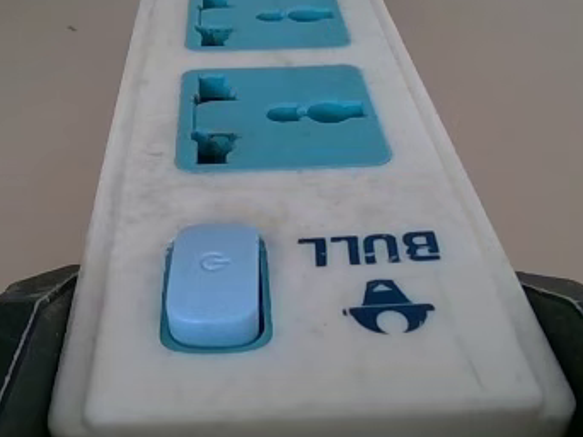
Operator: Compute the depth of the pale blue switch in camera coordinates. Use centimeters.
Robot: Around 7.6 cm
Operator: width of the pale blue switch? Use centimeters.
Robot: Around 1.1 cm
